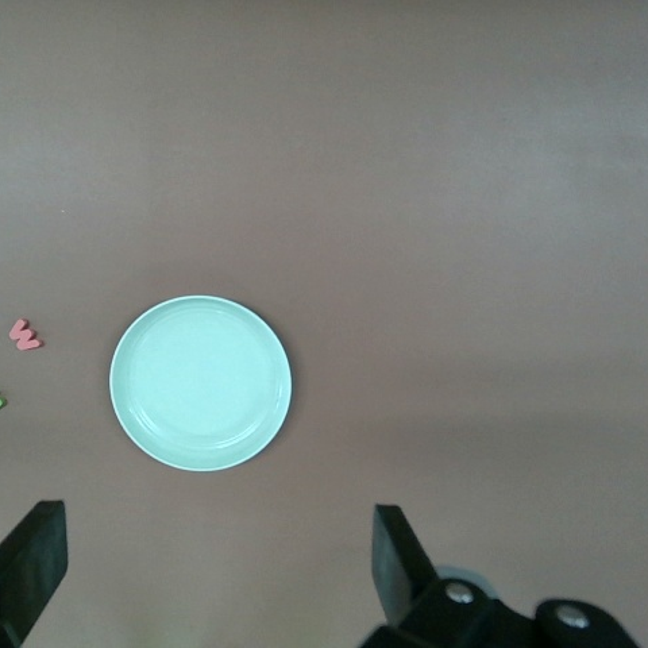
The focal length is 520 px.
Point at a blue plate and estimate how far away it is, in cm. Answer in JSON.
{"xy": [199, 381], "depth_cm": 59.0}
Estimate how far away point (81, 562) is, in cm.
63.6
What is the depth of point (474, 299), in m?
0.573
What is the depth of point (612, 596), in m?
0.629
